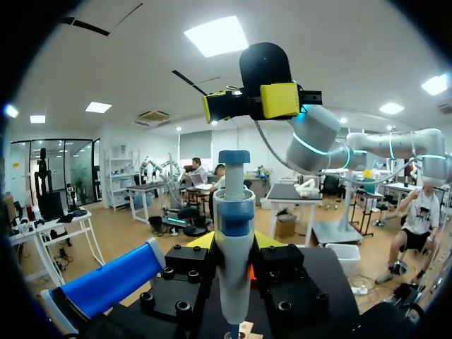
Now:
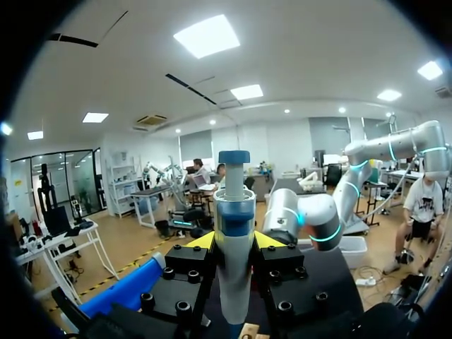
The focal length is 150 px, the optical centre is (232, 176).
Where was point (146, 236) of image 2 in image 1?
[139, 231]
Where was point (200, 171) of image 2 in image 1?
[198, 170]
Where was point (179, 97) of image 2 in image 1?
[183, 94]
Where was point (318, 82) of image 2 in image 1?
[322, 90]
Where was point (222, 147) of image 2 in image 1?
[222, 148]
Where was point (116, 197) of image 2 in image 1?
[111, 189]
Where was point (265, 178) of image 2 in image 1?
[262, 182]
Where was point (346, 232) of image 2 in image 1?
[340, 240]
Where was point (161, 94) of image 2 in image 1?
[166, 90]
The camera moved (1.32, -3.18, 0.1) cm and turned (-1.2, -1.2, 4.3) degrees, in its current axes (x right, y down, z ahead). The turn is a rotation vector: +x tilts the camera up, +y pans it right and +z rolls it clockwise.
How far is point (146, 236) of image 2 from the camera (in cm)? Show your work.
In image 1: (139, 231)
Lens distortion: too large to triangulate
Depth ~ 230.3 cm
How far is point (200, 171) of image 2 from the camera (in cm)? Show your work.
In image 1: (198, 170)
Lens distortion: small
With the camera's turn undone = (198, 170) rotated by (1.2, 1.2, -4.3) degrees = (201, 169)
Disparity in y = 169 - 171 = -2 px, too small to triangulate
Depth ~ 305.9 cm
